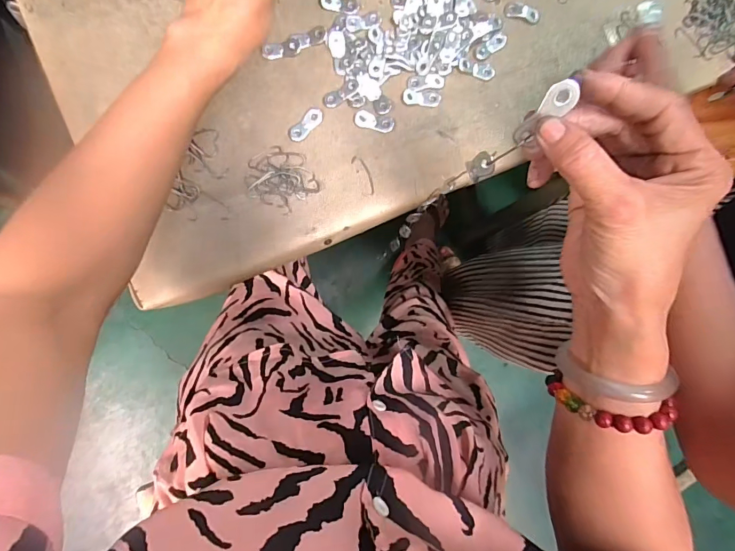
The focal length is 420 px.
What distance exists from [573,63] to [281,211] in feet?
1.080

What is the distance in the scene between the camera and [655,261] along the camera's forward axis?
206 mm

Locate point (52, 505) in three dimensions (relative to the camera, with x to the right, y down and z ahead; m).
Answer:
(-0.122, 0.089, 0.160)

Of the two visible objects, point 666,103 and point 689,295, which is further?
point 689,295

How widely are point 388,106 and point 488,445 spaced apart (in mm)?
339

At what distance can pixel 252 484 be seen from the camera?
0.805 ft

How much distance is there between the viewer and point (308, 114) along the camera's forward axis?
15.88 inches

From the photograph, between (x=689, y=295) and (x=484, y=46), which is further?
(x=484, y=46)

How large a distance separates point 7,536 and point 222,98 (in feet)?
1.180

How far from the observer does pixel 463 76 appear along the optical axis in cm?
42.6

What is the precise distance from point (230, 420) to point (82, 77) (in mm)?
336

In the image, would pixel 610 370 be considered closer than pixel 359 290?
Yes

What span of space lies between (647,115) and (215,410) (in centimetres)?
37.6

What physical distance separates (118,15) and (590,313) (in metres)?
0.465

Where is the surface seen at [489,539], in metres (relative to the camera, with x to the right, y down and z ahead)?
(0.079, 0.172, 0.277)

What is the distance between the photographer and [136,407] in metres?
1.098

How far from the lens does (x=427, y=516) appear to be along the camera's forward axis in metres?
0.280

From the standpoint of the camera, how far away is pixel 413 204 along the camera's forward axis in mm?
411

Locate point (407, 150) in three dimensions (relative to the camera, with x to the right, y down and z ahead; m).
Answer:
(0.038, -0.121, 0.413)

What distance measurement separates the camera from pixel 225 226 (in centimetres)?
38.6

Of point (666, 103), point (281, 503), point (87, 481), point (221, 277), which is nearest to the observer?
point (666, 103)

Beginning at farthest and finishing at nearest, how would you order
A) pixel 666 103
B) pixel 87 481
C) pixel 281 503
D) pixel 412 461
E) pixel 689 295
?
pixel 87 481 > pixel 412 461 > pixel 689 295 > pixel 281 503 > pixel 666 103

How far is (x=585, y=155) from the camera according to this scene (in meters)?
0.199
